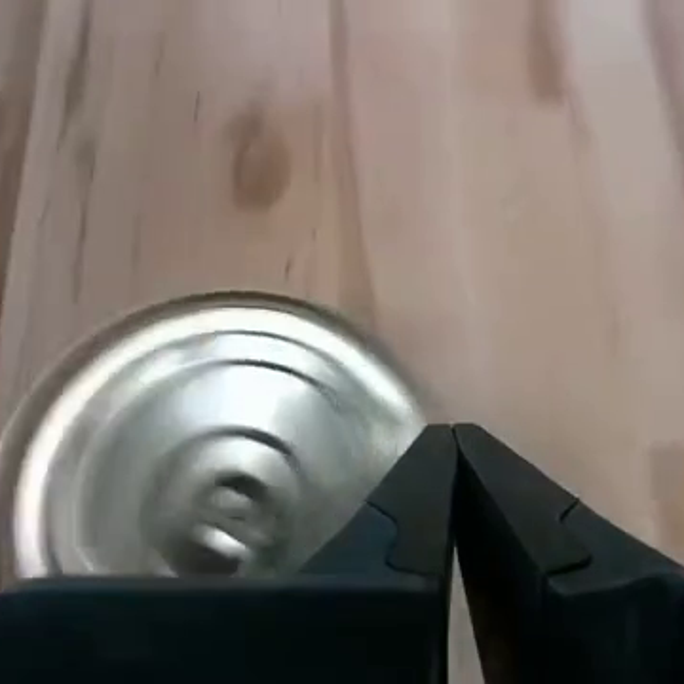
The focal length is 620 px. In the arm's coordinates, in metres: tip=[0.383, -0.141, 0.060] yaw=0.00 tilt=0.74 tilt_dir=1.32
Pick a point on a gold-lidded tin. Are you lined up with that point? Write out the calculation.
Gold-lidded tin: pixel (213, 428)
Going straight down, the gripper lands at: (385, 498)
Offset right in the image ≈ -0.046 m
Offset up in the image ≈ 0.014 m
Image right, in the arm's axes = (cos(yaw), sin(yaw)) = (cos(0.00), sin(0.00)) = (1.000, 0.000)
Image up, in the arm's axes = (-sin(yaw), cos(yaw)) = (0.000, 1.000)
Move = offset right × image right + offset up × image up = -0.046 × (1.000, 0.000) + 0.014 × (0.000, 1.000) = (-0.046, 0.014) m
New position = tip + move = (0.383, -0.141) + (-0.046, 0.014) = (0.337, -0.127) m
Length of the move = √((-0.046)² + 0.014²) = 0.048 m
Lined up (within 0.02 m)? 0.048 ≥ 0.02, so no
